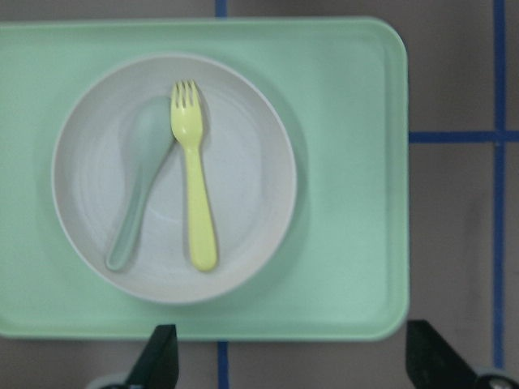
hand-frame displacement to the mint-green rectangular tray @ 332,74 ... right 47 mm, up 143 mm, forward 176 mm
